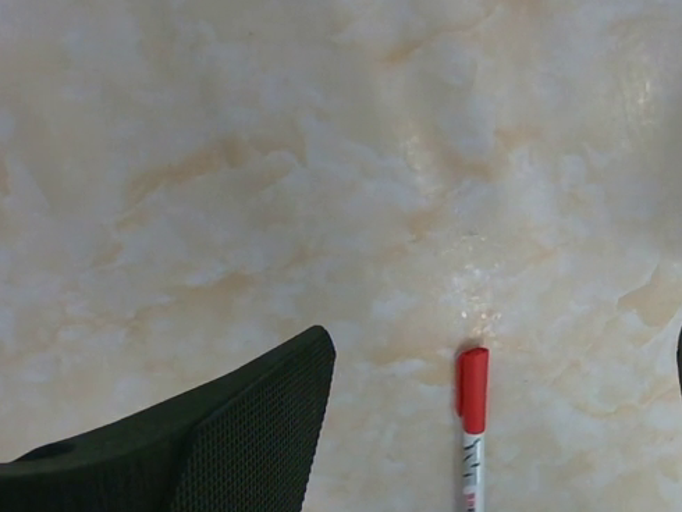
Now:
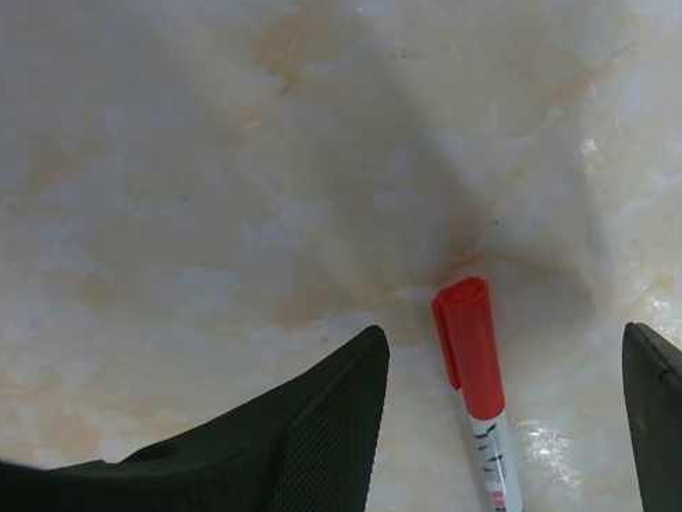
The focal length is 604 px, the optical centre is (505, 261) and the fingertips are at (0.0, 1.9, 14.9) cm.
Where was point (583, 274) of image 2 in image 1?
[535, 354]
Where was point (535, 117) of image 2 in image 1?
[516, 269]
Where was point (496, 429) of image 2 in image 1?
[479, 443]
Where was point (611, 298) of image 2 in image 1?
[548, 370]
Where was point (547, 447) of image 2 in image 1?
[500, 473]
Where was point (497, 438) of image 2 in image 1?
[479, 450]
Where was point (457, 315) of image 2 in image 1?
[471, 364]
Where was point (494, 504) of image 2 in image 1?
[467, 505]
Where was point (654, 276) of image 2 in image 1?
[570, 360]
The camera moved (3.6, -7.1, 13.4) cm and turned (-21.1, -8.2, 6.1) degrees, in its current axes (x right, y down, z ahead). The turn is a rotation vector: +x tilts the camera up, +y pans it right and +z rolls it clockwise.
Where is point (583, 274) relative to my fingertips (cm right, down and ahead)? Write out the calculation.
Same point in image 1: (535, 354)
Lens distortion: small
Corrected for the turn = (535, 354) rotated by (21.1, 8.2, -6.1) degrees = (623, 120)
Shift in y = 120 - 274 = -154 px
Pixels from centre = 120 - 261 = -141 px
Depth = (focal length · move down - pixels from centre · move ahead) / shift = (604 · (-7.1) - (-141) · 13.4) / (-154) = (-4288.4 - (-1889.4)) / (-154) = -2399 / (-154) = 15.6 cm
Right of the camera = (x - centre x) · depth / focal length = (583 - 505) · 15.6 / 604 = 2.0 cm
Down from the camera = (y - centre y) · depth / focal length = (274 - 261) · 15.6 / 604 = 0.3 cm
From the fingertips = (right, down, depth) - fingertips = (2.0, 0.3, 15.6) - (0.0, 1.9, 14.9) = (2.0, -1.6, 0.7) cm
Between the fingers? no
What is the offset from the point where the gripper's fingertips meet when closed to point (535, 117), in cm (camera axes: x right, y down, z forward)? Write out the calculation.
Same point in image 1: (516, 269)
Lens distortion: small
Corrected for the turn = (516, 269) rotated by (21.1, 8.2, -6.1) degrees = (596, 29)
Shift in y = 29 - 117 = -88 px
Pixels from centre = 29 - 261 = -232 px
Depth = (focal length · move down - pixels from centre · move ahead) / shift = (604 · (-7.1) - (-232) · 13.4) / (-88) = (-4288.4 - (-3108.8)) / (-88) = -1179.6 / (-88) = 13.4 cm
Right of the camera = (x - centre x) · depth / focal length = (535 - 505) · 13.4 / 604 = 0.7 cm
Down from the camera = (y - centre y) · depth / focal length = (117 - 261) · 13.4 / 604 = -3.2 cm
From the fingertips = (right, down, depth) - fingertips = (0.7, -3.2, 13.4) - (0.0, 1.9, 14.9) = (0.7, -5.1, -1.5) cm
Between the fingers? no
